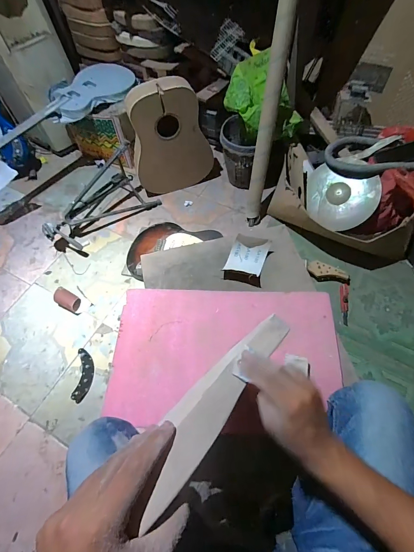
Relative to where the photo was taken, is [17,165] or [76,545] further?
[17,165]

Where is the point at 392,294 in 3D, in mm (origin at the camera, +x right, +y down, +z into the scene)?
(761, 77, 1187)

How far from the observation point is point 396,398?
54.1 cm

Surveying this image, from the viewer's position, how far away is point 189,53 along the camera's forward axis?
1383 mm

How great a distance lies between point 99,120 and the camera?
4.518 ft

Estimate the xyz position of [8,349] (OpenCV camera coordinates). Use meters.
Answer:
(-0.790, 0.294, 1.152)

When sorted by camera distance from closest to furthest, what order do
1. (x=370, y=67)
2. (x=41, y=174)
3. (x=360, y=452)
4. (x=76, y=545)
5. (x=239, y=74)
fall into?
(x=76, y=545)
(x=360, y=452)
(x=239, y=74)
(x=370, y=67)
(x=41, y=174)

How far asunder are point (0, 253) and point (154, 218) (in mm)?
740

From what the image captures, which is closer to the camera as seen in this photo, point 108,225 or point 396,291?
point 396,291

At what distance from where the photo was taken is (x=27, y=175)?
1.57 m

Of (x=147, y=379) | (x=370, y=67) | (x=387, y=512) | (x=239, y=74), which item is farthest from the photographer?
(x=370, y=67)

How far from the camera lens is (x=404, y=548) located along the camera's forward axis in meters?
0.30

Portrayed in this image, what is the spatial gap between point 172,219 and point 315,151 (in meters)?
0.72

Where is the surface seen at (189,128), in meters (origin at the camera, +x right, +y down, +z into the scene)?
(-0.076, -0.654, 1.289)

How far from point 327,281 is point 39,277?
4.162ft

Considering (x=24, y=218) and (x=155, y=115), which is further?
(x=24, y=218)

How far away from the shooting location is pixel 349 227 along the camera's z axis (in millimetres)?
1151

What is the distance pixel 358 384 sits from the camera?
592 mm

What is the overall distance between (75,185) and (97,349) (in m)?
0.96

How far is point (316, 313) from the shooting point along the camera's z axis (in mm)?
719

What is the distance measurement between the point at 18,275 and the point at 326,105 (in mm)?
1629

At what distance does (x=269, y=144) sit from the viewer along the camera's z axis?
1162mm

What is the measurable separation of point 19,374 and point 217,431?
1.12 m
